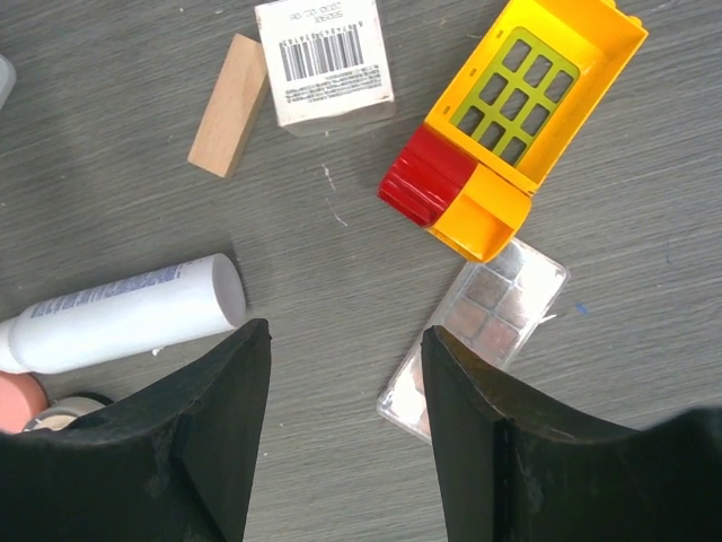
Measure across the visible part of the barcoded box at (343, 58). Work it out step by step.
Real size ≈ 5.6 cm
Edges: (268, 72), (384, 51)
Size in pixels = sqrt((384 - 268)^2 + (72 - 51)^2) = 118 px
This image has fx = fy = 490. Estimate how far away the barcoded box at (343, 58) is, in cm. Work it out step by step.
Distance = focal length * real size / size in pixels = 490 * 5.6 / 118 = 23.3 cm
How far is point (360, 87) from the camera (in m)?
0.229
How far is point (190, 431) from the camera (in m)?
0.076
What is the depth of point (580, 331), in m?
0.286
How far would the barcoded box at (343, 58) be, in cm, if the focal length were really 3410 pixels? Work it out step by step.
Distance = focal length * real size / size in pixels = 3410 * 5.6 / 118 = 161.8 cm
